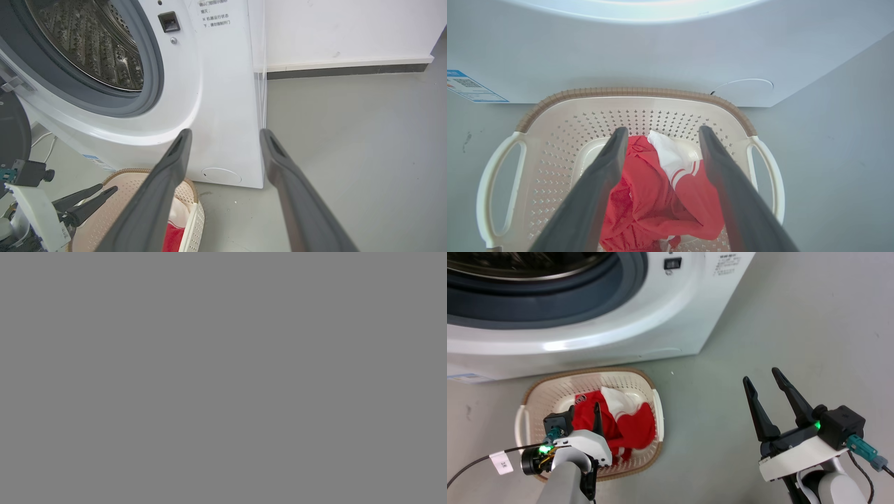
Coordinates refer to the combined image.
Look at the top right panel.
**Question:** Which is closer to where the photo was taken from, the cream basket at pixel column 632, row 91 or the white washing machine at pixel column 654, row 47?
**Answer:** the white washing machine

**Question:** What's the z-distance of the label sticker at pixel column 465, row 84 from the camera?
**Answer:** about 26.6 centimeters

**Question:** Which is closer to the camera if you compare the surface at column 525, row 201 and the surface at column 769, row 78?
**Answer:** the surface at column 525, row 201

**Question:** i need the depth for the surface at column 839, row 230
**Answer:** about 36.0 centimeters

